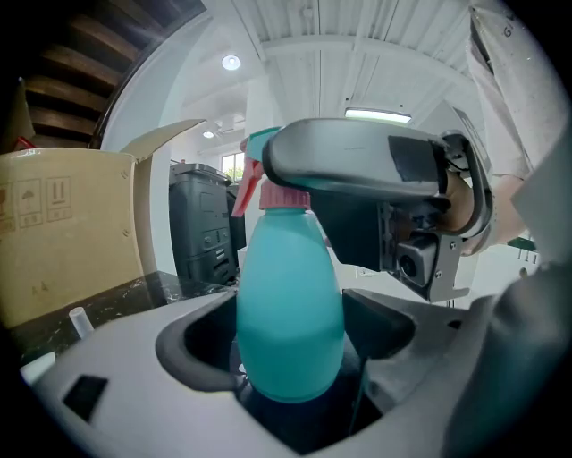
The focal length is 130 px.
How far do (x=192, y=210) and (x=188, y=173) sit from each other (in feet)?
0.746

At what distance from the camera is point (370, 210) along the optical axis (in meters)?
0.108

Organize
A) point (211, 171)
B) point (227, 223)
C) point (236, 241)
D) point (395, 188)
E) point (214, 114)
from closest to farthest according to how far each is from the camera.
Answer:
1. point (395, 188)
2. point (211, 171)
3. point (227, 223)
4. point (236, 241)
5. point (214, 114)

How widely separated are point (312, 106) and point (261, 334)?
2875 mm

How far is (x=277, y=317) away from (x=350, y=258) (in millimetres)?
84

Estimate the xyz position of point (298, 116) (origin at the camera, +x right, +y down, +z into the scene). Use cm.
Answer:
(19.1, -212.3, 218.8)

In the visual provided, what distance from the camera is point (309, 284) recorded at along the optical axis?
84mm

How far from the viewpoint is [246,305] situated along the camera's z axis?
0.285ft

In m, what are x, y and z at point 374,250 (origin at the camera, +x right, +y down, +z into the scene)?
(0.082, 0.022, 0.113)

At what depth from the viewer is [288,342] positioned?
0.075m

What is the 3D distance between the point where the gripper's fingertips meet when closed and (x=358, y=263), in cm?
6.4

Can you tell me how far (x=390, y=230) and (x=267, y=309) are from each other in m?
0.122

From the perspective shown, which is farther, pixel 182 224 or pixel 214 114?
pixel 214 114

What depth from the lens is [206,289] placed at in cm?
22.5

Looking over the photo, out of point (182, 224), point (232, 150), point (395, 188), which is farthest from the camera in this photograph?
point (232, 150)

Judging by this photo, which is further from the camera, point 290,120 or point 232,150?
point 232,150

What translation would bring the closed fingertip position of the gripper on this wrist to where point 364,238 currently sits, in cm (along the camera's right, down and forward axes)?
(6.1, -4.2, 0.4)

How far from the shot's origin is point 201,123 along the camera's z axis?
0.323 meters

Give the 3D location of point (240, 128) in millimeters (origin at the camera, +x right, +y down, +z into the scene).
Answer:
(-1934, -4014, 4649)

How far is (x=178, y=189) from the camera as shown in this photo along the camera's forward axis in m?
0.653

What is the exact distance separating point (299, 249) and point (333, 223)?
45 mm

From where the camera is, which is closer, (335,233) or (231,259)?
(335,233)

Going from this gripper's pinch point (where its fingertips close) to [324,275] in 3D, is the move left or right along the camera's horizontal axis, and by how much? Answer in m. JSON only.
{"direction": "right", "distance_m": 0.018}

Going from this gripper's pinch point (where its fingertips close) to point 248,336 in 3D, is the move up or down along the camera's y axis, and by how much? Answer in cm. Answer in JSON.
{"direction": "down", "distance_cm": 2.9}

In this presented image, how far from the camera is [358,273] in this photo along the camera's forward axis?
7.247ft

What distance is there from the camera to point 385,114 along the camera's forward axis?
4.846ft

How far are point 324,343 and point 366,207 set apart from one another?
0.114 metres
